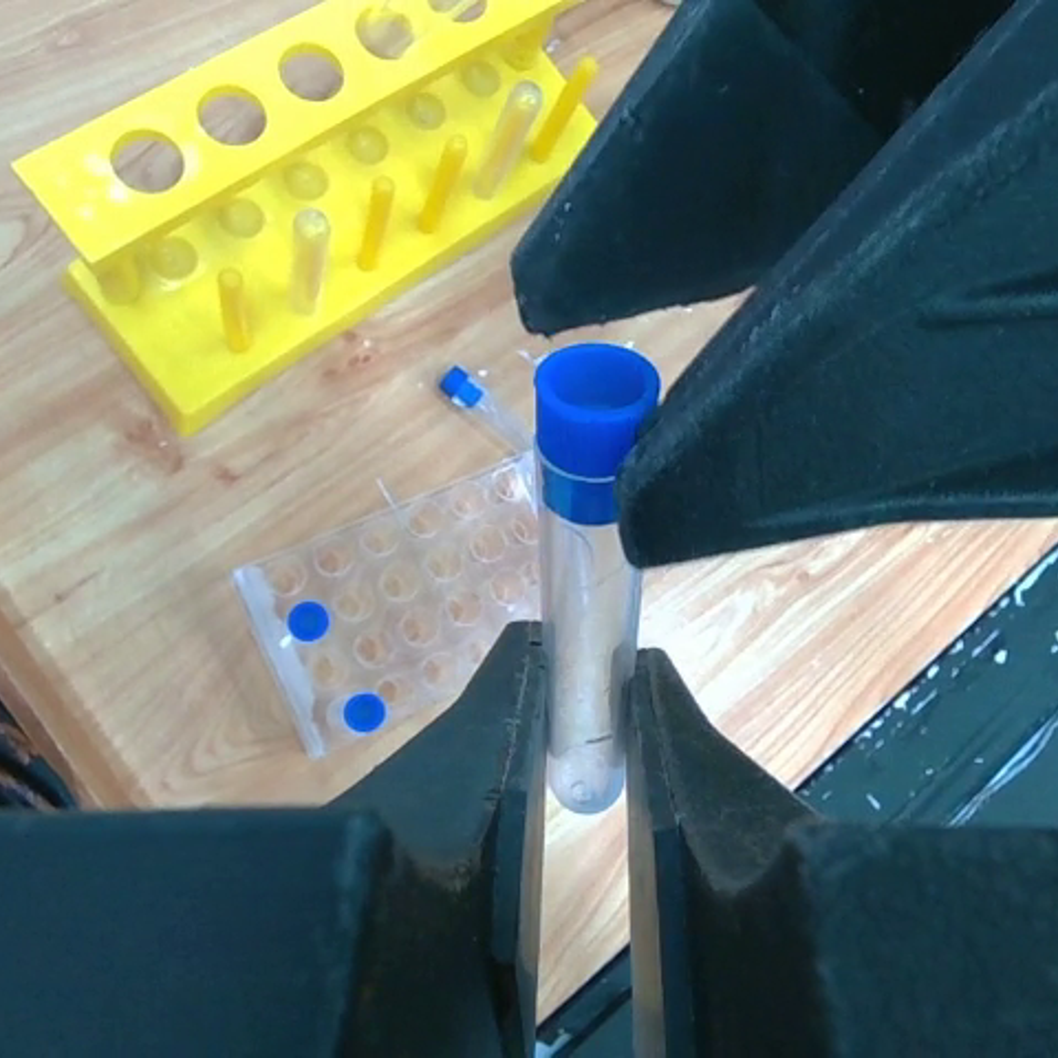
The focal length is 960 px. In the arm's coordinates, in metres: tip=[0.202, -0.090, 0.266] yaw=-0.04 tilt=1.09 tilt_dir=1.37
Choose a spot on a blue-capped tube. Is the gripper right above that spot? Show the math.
Blue-capped tube: at (587, 574)
Spot straight below the gripper: (416, 695)
Error right in the image: about -0.013 m (as if seen from straight overhead; perspective puts the point's pixel right of the landing spot)
Error up in the image: about 0.005 m
Image right, in the arm's axes = (cos(yaw), sin(yaw)) = (cos(-0.04), sin(-0.04)) = (0.999, -0.040)
Image up, in the arm's axes = (-sin(yaw), cos(yaw)) = (0.040, 0.999)
Move = error right * image right + error up * image up = -0.013 * (0.999, -0.040) + 0.005 * (0.040, 0.999) = (-0.013, 0.006) m
Target = tip + move = (0.202, -0.090) + (-0.013, 0.006) = (0.189, -0.084) m
Distance to move = sqrt((-0.013)^2 + 0.006^2) = 0.014 m
Lined up (within 0.02 m)? 0.014 < 0.02, so yes
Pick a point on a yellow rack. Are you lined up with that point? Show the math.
Yellow rack: at (307, 221)
Spot straight below the gripper: (416, 695)
Error right in the image: about -0.054 m
Error up in the image: about 0.153 m
Image right, in the arm's axes = (cos(yaw), sin(yaw)) = (cos(-0.04), sin(-0.04)) = (0.999, -0.040)
Image up, in the arm's axes = (-sin(yaw), cos(yaw)) = (0.040, 0.999)
Move = error right * image right + error up * image up = -0.054 * (0.999, -0.040) + 0.153 * (0.040, 0.999) = (-0.048, 0.155) m
Target = tip + move = (0.202, -0.090) + (-0.048, 0.155) = (0.154, 0.065) m
Distance to move = sqrt((-0.048)^2 + 0.155^2) = 0.162 m
Lined up (within 0.02 m)? 0.162 >= 0.02, so no
